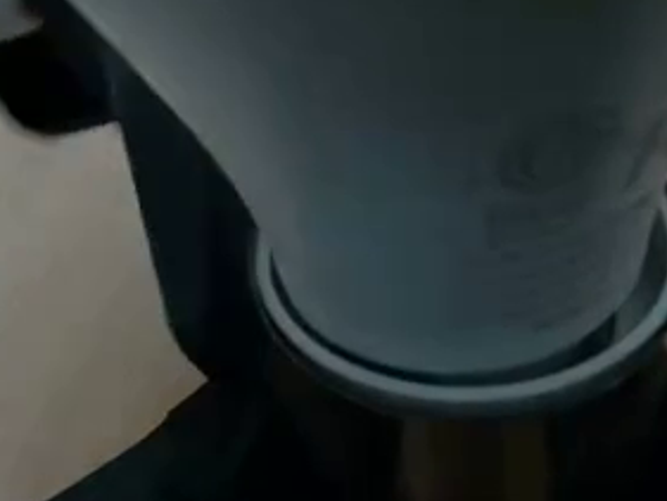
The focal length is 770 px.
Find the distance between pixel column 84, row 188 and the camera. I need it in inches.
8.8

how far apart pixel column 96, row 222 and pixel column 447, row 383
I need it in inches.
6.2

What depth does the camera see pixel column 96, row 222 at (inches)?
8.3

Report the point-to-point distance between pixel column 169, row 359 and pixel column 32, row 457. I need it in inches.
1.3

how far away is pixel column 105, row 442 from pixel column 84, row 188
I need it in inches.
3.6

